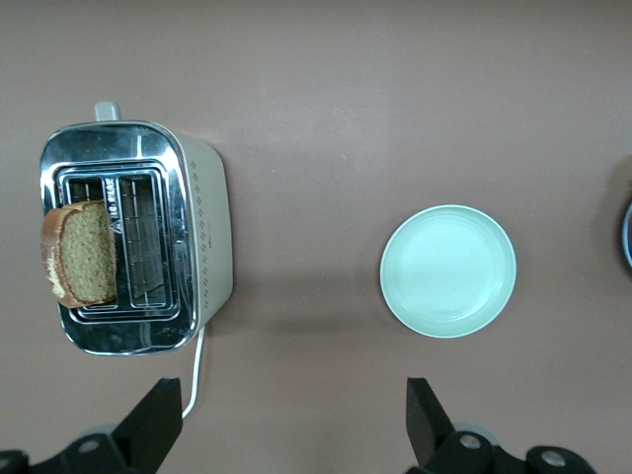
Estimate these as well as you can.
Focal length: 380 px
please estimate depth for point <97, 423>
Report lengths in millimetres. Depth: 620 millimetres.
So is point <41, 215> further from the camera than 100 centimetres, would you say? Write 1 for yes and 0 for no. 0
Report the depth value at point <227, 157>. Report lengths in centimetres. The camera is 56.5 centimetres from point <227, 157>.
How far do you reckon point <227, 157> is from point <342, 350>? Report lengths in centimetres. I'd say 34.2 centimetres.
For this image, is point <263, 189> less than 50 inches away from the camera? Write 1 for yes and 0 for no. 1
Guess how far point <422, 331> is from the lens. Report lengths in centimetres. The camera is 57.5 centimetres from point <422, 331>.
